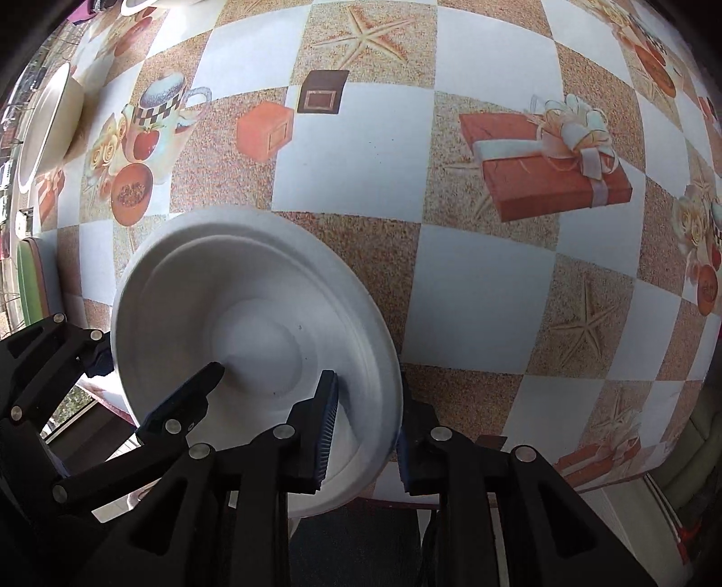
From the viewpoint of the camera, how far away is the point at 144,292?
9.5cm

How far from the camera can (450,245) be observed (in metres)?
0.129

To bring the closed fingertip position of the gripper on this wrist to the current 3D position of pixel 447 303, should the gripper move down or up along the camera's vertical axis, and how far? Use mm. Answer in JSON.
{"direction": "up", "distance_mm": 38}

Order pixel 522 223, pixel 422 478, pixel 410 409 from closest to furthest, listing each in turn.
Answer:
1. pixel 422 478
2. pixel 410 409
3. pixel 522 223

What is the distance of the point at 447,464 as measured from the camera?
0.198ft

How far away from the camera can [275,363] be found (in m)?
0.128

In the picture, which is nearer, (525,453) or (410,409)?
(525,453)

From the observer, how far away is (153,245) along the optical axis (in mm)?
82

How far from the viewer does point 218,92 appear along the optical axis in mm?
112

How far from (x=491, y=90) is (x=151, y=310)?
199 mm

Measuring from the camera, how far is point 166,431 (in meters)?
0.074

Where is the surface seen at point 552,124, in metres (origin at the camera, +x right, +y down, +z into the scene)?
(0.103, -0.100, 0.103)

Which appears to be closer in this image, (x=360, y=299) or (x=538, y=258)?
(x=360, y=299)

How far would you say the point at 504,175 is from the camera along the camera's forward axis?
0.381 ft

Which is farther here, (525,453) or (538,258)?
(538,258)

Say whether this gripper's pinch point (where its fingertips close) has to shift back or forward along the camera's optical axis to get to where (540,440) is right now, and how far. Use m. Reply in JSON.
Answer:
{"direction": "forward", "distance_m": 0.030}

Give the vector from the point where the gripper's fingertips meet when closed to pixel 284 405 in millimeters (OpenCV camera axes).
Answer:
(-41, 13, 2)

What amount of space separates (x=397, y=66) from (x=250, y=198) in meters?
0.104

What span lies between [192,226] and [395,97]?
10.9 cm

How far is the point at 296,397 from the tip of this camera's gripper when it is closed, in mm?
35

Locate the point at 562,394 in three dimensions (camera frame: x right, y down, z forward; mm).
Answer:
(133, 59, 148)

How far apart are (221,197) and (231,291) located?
57 millimetres

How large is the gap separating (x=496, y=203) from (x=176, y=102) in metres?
0.202

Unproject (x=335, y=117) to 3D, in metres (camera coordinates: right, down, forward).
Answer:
(-0.014, -0.093, 0.115)

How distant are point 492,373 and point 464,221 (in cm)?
8.6

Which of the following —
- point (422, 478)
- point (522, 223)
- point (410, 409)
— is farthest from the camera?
point (522, 223)

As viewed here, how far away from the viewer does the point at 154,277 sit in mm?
94
